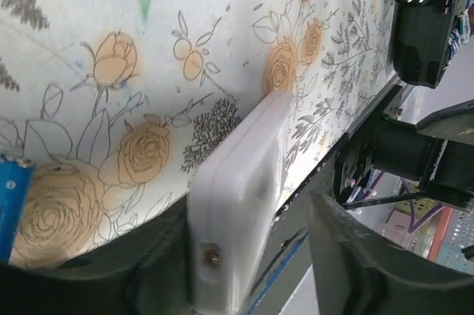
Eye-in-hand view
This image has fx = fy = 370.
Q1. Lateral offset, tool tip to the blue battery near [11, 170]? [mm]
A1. 66 left

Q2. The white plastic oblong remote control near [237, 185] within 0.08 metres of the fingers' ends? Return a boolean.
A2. True

